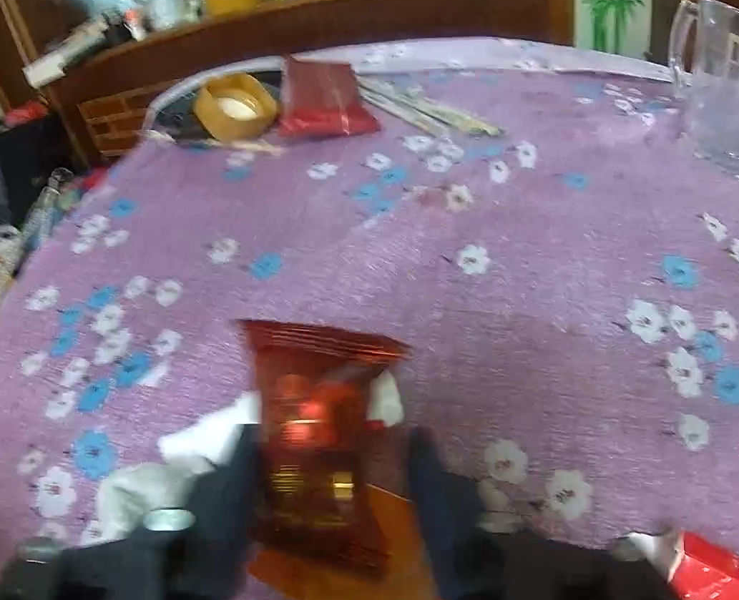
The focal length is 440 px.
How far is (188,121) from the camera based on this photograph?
0.368 metres

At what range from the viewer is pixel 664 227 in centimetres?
23.9

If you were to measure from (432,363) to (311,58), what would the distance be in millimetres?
458

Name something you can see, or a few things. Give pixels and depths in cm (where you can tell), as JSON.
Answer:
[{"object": "yellow tape roll", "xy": [235, 109], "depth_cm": 35.7}, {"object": "glass pitcher", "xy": [725, 87]}, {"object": "red pouch", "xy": [328, 98], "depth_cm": 37.0}, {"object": "purple flowered tablecloth", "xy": [553, 273], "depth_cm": 22.1}, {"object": "dark red snack wrapper", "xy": [317, 430], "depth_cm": 10.1}]

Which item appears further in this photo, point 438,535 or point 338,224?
point 338,224

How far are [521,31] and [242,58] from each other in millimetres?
495

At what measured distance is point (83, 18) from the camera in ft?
2.818

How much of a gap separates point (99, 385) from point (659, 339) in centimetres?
29.4

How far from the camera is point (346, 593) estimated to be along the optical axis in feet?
0.356

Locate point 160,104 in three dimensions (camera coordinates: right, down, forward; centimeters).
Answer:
(-24.0, -23.5, 43.7)

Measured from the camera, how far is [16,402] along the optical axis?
0.650 feet

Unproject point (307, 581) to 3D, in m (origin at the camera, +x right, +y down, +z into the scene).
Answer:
(-0.017, 0.085, 0.112)

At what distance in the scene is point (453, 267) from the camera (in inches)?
9.14

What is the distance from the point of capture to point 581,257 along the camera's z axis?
8.96 inches

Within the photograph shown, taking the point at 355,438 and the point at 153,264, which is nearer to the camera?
the point at 355,438

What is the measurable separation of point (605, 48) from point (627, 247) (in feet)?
2.501

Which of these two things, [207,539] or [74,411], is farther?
[74,411]

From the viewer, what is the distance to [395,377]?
0.622 ft
